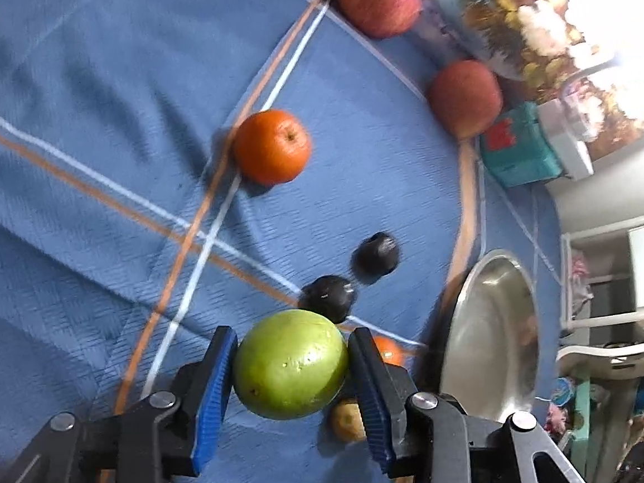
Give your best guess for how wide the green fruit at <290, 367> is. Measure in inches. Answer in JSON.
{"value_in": 1.5}

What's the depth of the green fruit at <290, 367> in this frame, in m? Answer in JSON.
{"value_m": 0.101}

